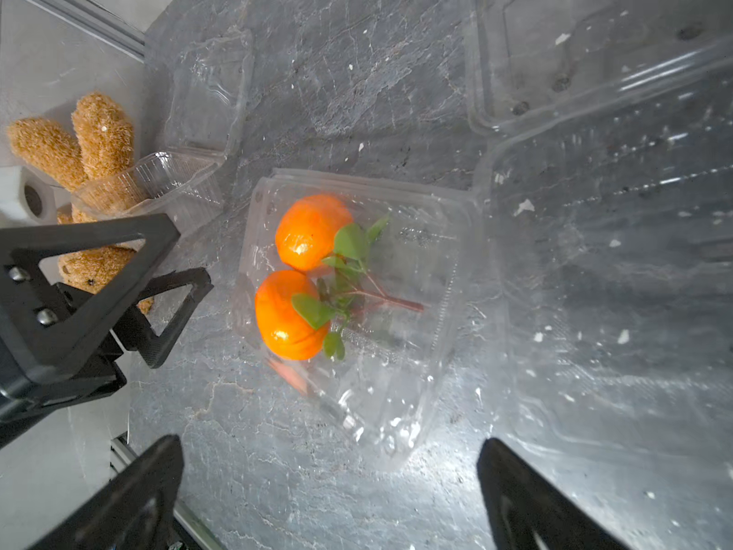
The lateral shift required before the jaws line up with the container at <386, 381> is 0.039 m to the right.
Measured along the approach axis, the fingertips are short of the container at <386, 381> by 0.116 m.
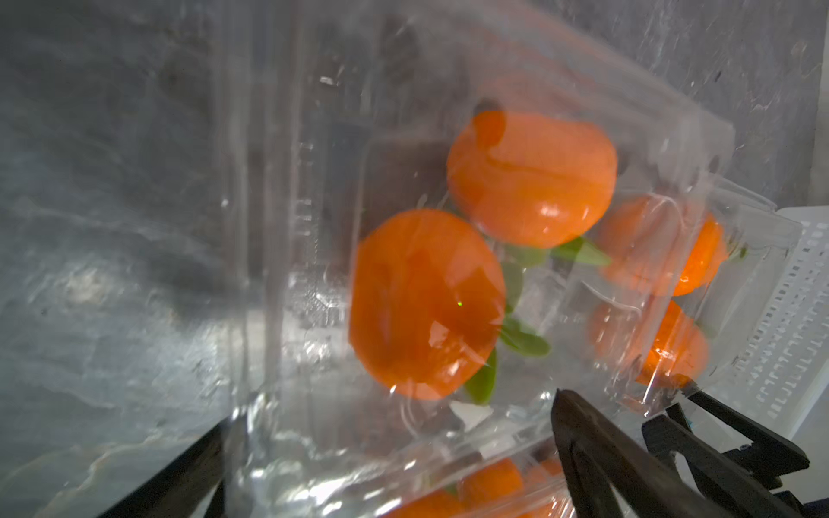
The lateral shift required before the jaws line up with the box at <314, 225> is 0.040 m to the left.
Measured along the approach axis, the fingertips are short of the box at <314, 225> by 0.048 m.
